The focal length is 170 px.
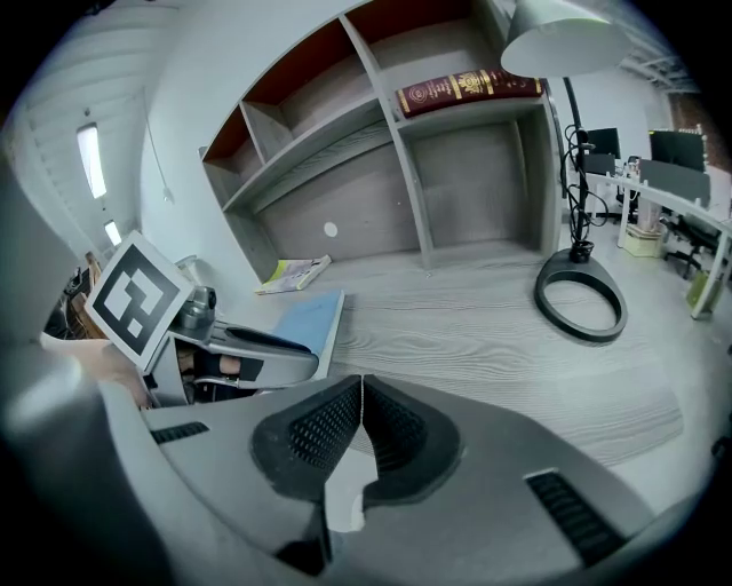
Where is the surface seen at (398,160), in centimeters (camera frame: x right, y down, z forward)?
(8.3, -31.1, 35.4)

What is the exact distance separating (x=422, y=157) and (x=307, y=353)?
45.7cm

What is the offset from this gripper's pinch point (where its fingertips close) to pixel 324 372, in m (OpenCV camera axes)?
(-0.047, 0.057, 0.109)

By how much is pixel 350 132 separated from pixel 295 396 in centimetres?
48.7

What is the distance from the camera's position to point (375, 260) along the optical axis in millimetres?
498

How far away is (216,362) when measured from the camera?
0.334 feet

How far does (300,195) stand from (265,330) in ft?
1.416

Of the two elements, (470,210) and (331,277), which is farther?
(331,277)

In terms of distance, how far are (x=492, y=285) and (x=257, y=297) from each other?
2.271ft

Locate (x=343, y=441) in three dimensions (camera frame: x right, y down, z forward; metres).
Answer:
(-0.011, 0.082, 0.076)

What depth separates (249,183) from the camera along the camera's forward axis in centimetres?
38.3

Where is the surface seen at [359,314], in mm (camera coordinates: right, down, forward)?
(-8, 42, 303)

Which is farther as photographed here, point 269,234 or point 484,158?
point 269,234

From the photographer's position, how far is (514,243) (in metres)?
0.327

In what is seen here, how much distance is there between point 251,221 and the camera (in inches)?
23.41

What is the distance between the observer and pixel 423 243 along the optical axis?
1.063ft

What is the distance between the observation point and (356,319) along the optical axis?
29.2cm

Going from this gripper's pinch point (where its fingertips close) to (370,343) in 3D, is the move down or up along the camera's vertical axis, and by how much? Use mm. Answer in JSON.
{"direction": "down", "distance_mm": 22}

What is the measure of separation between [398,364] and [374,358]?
0.033m

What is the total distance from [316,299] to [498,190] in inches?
19.72

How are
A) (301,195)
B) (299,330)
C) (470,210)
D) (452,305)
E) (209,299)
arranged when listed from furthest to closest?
(301,195) → (470,210) → (299,330) → (452,305) → (209,299)

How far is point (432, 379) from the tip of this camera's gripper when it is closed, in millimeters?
105

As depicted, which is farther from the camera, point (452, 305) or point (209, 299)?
point (452, 305)

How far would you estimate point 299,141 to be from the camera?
0.916ft

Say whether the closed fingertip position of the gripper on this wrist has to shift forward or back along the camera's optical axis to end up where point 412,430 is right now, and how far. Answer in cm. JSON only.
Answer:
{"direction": "back", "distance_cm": 4.8}

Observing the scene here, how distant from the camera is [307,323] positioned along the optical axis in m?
0.325

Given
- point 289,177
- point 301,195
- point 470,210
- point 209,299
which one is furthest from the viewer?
point 301,195
